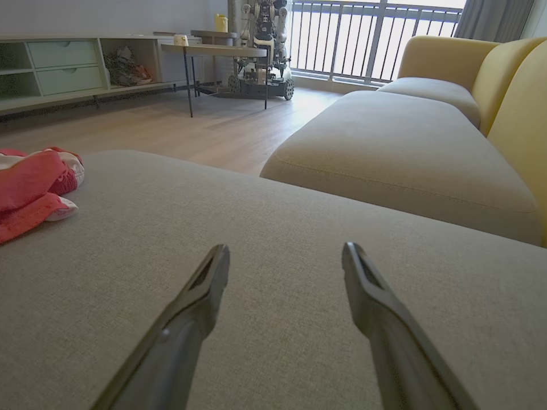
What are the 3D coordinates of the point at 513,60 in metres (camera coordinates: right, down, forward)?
(1.049, -0.635, 1.174)

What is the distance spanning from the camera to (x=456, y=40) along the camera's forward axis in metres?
2.025

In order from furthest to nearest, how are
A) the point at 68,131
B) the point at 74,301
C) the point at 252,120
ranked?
the point at 252,120
the point at 68,131
the point at 74,301

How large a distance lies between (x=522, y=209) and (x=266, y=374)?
551mm

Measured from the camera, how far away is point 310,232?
0.942ft

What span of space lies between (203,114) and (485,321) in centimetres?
224.4

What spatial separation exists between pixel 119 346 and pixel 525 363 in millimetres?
257

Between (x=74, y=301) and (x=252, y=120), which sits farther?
(x=252, y=120)

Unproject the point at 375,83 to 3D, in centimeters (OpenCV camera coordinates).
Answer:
(118.1, -140.1, 323.1)

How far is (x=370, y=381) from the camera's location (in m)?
0.161

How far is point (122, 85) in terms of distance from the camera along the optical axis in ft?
7.018

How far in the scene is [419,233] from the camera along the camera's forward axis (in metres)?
0.296

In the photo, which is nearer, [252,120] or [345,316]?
[345,316]

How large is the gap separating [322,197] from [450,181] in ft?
1.036

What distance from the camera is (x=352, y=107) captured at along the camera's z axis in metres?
0.990

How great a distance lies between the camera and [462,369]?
0.167 meters

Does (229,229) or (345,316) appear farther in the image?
(229,229)

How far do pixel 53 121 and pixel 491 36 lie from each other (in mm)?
3654

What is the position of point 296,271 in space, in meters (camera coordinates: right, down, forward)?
(0.019, 0.055, 0.234)

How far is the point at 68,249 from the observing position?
25.2cm

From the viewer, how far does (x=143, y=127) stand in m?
1.836

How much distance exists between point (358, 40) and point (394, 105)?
8.624 ft

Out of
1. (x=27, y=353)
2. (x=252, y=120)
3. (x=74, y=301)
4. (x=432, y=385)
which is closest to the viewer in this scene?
(x=432, y=385)
